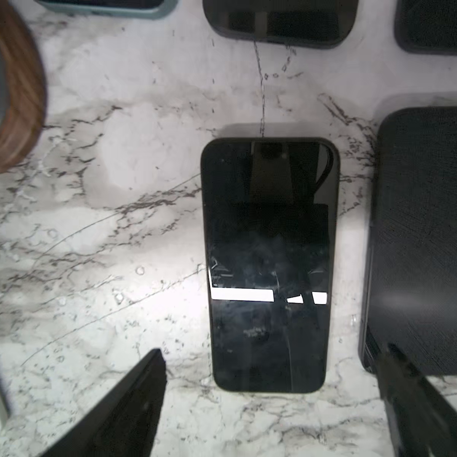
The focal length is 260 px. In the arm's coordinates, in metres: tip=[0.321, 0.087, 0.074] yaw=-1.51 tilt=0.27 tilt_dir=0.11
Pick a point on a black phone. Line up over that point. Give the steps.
Black phone: at (300, 23)
Where the gripper would land: (262, 291)
Gap right in the picture ≈ 0.019 m
Gap up in the picture ≈ 0.128 m
Picture right, in the arm's axes = (cos(yaw), sin(yaw)) = (cos(-1.51), sin(-1.51)) = (0.061, -0.998)
Picture up, in the arm's axes = (-sin(yaw), cos(yaw)) = (0.998, 0.061)
Move = gap right · picture right + gap up · picture up = 0.019 · (0.061, -0.998) + 0.128 · (0.998, 0.061) = (0.129, -0.011) m
Target = tip + move = (0.321, 0.087) + (0.129, -0.011) = (0.450, 0.076) m
Length of the move = √(0.129² + (-0.011)²) = 0.129 m
Lined up before the move (within 0.02 m)? 0.129 ≥ 0.02, so no
